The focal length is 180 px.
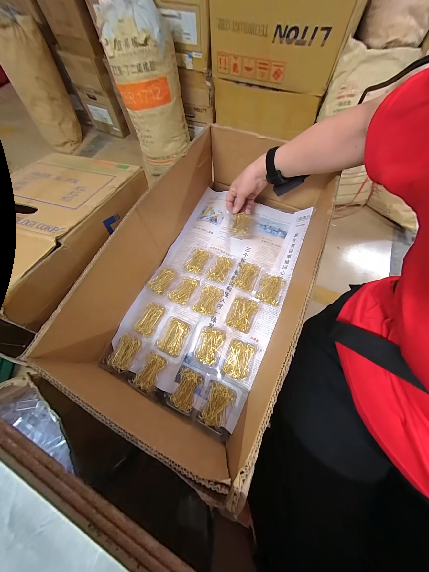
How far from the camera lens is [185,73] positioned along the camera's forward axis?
115.0 centimetres

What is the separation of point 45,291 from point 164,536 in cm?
38.8

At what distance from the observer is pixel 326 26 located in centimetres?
76.3

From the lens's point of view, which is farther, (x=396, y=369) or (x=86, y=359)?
(x=86, y=359)

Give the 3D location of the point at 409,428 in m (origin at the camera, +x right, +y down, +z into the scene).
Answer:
(0.230, 0.168, 0.216)

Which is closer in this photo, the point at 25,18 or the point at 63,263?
the point at 63,263

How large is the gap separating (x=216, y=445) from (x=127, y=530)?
19.5 cm

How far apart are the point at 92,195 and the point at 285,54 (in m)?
1.174

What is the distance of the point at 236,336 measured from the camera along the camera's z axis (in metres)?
0.405

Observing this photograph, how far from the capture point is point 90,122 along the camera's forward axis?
181.8cm

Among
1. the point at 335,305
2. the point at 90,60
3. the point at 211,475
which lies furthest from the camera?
the point at 90,60

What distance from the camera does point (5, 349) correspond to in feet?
1.856

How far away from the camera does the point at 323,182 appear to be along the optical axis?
1.460 ft

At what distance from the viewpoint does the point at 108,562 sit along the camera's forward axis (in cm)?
12.8

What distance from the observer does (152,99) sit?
1.020 m

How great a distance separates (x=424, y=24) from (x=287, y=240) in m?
1.449

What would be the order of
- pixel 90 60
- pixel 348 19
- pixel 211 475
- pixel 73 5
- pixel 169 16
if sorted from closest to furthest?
1. pixel 211 475
2. pixel 348 19
3. pixel 169 16
4. pixel 73 5
5. pixel 90 60

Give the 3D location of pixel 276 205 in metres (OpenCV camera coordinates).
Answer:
(0.185, -0.241, 0.549)

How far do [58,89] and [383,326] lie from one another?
2485 millimetres

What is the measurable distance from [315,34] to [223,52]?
1.526 ft

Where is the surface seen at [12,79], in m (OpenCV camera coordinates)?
(-1.497, -1.531, 1.359)

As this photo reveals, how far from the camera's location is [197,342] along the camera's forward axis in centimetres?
40.3
